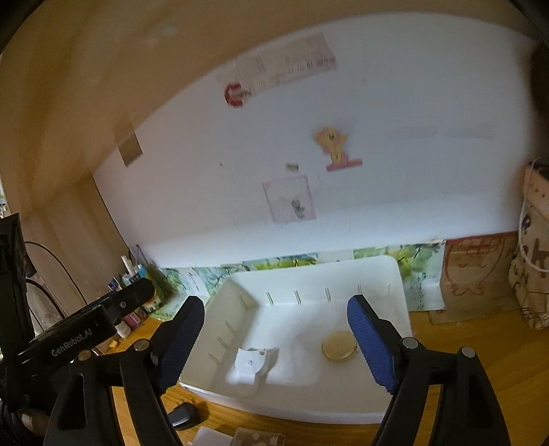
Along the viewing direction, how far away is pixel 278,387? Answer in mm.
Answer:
259 mm
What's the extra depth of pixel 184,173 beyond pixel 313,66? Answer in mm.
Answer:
149 mm
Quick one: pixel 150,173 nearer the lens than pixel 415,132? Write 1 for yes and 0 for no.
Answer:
0
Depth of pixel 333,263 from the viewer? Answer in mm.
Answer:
351 mm
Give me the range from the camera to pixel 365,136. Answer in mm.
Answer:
256 mm
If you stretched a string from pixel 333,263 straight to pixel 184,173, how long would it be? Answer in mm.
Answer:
307 mm
